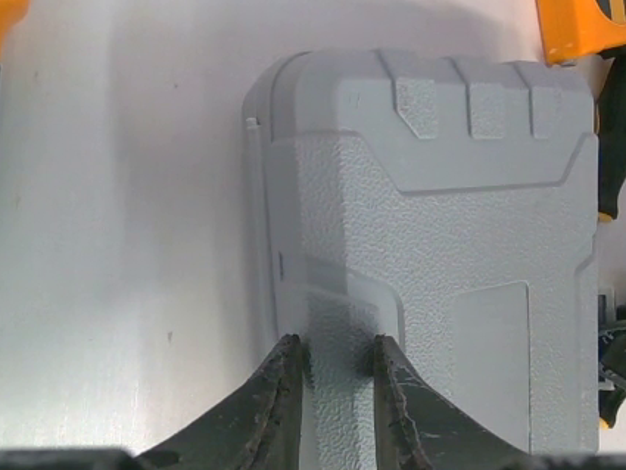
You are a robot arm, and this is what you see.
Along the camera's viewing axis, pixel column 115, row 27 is 163 mm out.
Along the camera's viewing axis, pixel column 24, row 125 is 153 mm out.
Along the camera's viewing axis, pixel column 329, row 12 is 195 mm out.
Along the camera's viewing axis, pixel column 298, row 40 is 189 mm out.
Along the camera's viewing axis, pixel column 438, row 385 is 158 mm out.
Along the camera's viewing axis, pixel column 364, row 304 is 145 mm out.
